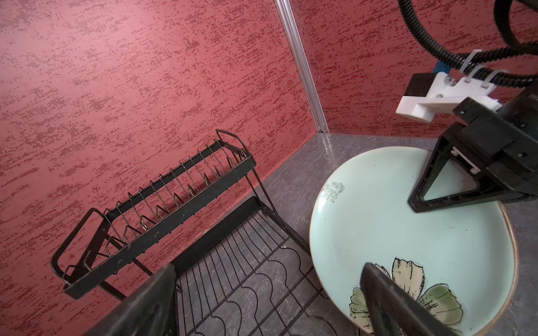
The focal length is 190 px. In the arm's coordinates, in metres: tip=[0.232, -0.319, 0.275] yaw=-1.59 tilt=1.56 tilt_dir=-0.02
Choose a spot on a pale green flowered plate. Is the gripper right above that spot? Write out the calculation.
Pale green flowered plate: pixel (408, 247)
Going straight down, the gripper lands: below the image
Error right in the image ≈ 0.109 m
Error up in the image ≈ 0.081 m
Image right, in the arm's axes = (cos(yaw), sin(yaw)) = (cos(-1.59), sin(-1.59)) = (-0.019, -1.000)
Image up, in the arm's axes = (-sin(yaw), cos(yaw)) = (1.000, -0.019)
Move = error right × image right + error up × image up = 0.109 × (-0.019, -1.000) + 0.081 × (1.000, -0.019) = (0.079, -0.111) m
Target = tip + move = (0.232, -0.319) + (0.079, -0.111) = (0.311, -0.430) m
Length of the move = √(0.079² + (-0.111)²) = 0.136 m
Lined up (within 0.02 m)? 0.136 ≥ 0.02, so no
